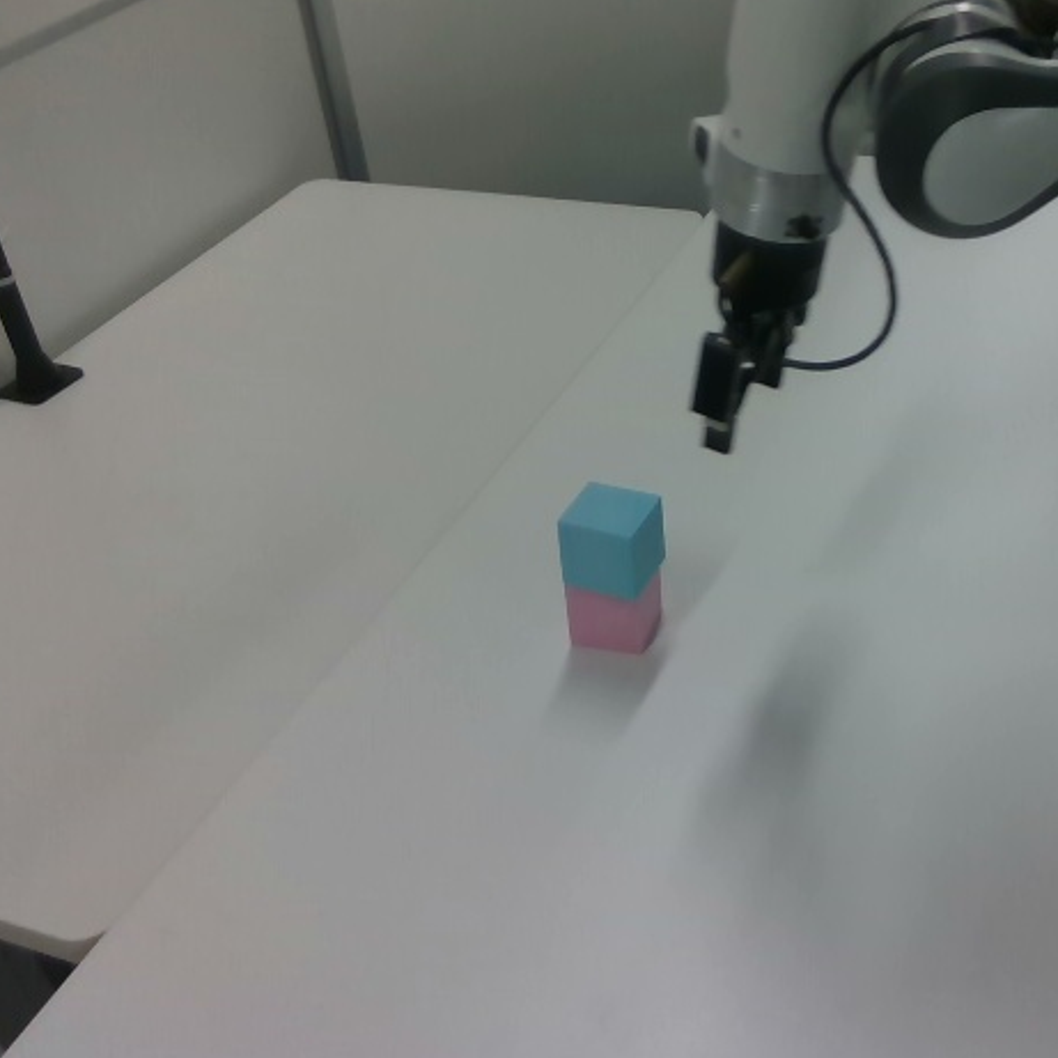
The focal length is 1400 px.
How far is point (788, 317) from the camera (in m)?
0.956
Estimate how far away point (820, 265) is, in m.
0.908
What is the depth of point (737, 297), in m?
0.909
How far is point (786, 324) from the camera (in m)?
0.969
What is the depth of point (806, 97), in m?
0.801
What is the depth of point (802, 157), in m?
0.829
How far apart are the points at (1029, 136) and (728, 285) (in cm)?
23.6
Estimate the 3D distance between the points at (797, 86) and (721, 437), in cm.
25.6
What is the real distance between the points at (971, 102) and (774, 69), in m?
0.125
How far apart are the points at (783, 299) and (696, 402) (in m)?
0.089
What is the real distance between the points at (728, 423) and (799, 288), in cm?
11.0
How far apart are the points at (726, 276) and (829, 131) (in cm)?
12.3
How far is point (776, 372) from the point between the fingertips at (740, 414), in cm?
4.6
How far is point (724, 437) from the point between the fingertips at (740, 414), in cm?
5.1
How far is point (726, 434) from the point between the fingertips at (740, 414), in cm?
5.2
